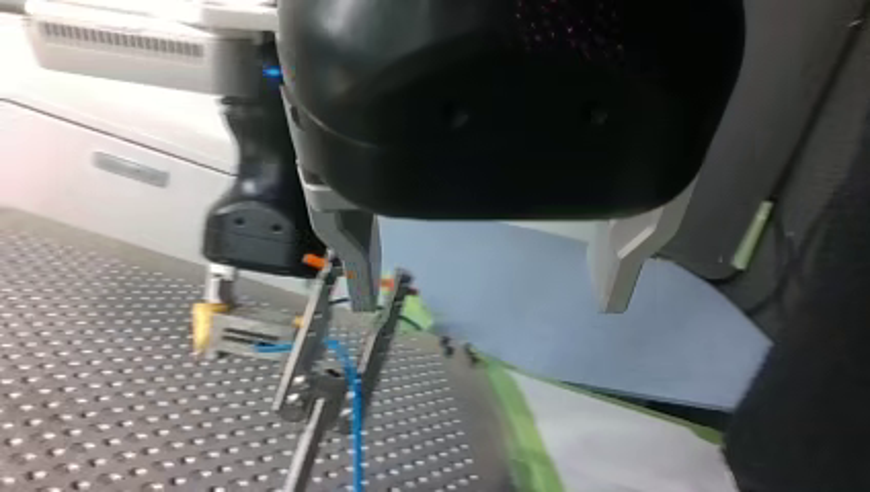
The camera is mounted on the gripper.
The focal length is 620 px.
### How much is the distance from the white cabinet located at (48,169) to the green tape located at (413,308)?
approx 719 millimeters

